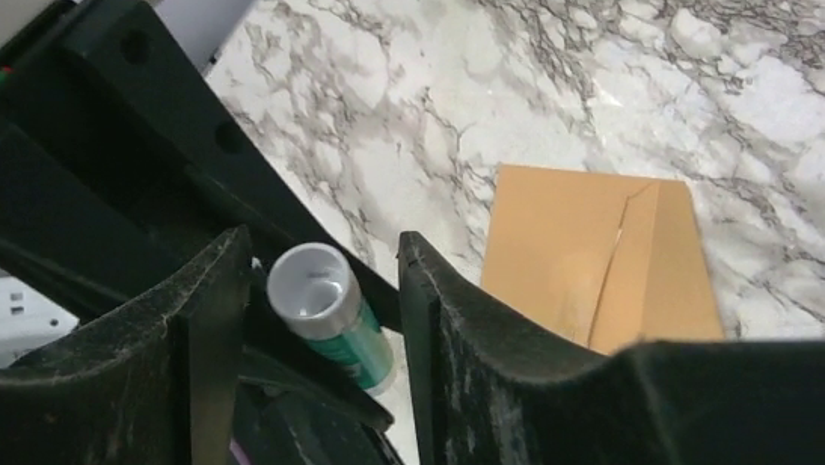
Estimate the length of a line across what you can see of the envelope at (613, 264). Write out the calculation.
Real span ≈ 14.2 cm
Endpoints: (486, 253), (706, 273)
Span in the image = √((706 − 486)² + (273 − 253)²) = 221 px
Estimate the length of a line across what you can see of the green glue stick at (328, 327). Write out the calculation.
Real span ≈ 1.8 cm
Endpoints: (310, 346), (361, 294)
Span in the image = √((361 − 310)² + (346 − 294)²) = 73 px
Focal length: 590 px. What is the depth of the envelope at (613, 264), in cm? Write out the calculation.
Distance from the camera = focal length × real span / span in the image = 590 × 14.2 / 221 = 37.9 cm
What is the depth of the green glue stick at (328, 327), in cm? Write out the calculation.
Distance from the camera = focal length × real span / span in the image = 590 × 1.8 / 73 = 14.5 cm
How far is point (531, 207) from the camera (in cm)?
42.9
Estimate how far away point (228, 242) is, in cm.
13.0
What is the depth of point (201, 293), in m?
0.100
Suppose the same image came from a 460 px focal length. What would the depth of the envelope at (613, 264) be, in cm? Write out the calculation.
Distance from the camera = focal length × real span / span in the image = 460 × 14.2 / 221 = 29.6 cm
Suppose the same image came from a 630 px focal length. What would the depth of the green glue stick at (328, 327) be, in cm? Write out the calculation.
Distance from the camera = focal length × real span / span in the image = 630 × 1.8 / 73 = 15.5 cm
